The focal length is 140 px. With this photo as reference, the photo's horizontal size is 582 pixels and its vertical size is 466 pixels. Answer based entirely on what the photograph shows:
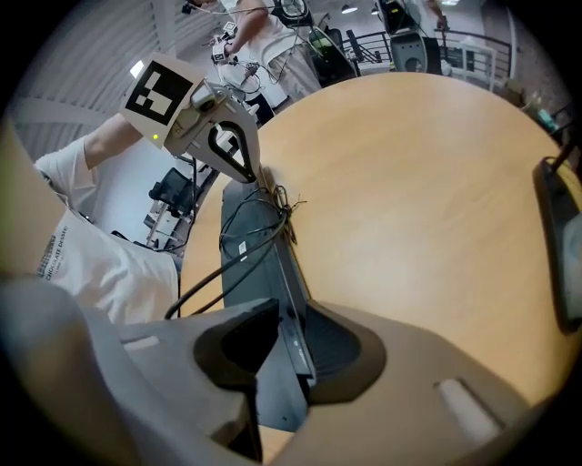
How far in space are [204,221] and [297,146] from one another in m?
0.34

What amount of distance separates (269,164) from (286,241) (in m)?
0.22

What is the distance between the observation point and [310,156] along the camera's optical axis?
239 millimetres

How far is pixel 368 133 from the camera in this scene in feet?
0.62

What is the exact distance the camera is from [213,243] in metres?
0.29

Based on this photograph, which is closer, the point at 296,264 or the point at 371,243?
the point at 371,243

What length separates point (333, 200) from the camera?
0.575 feet

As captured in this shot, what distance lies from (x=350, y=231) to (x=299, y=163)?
0.17 metres

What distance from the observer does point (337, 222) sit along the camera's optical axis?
160 millimetres

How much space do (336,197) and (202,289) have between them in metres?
0.31

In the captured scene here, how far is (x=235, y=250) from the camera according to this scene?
0.587 feet

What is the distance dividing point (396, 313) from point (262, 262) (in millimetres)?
141

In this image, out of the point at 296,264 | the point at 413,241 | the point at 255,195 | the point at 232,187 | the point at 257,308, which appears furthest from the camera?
the point at 232,187

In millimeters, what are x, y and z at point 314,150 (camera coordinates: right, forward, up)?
(43, 242, 155)

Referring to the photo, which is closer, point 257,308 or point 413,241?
point 257,308

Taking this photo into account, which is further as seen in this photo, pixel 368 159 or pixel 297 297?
pixel 368 159

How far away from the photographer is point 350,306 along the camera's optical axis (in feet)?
0.39

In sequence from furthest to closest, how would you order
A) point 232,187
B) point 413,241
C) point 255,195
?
point 232,187, point 255,195, point 413,241

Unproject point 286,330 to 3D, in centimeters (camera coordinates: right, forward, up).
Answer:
(-0.5, 11.3, -9.5)

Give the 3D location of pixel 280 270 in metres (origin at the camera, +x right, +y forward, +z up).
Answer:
(-0.011, 0.134, -0.040)

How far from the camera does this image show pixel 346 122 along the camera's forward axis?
0.765 ft

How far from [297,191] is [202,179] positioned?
14.816 feet

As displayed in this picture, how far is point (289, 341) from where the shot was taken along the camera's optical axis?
4.29 inches
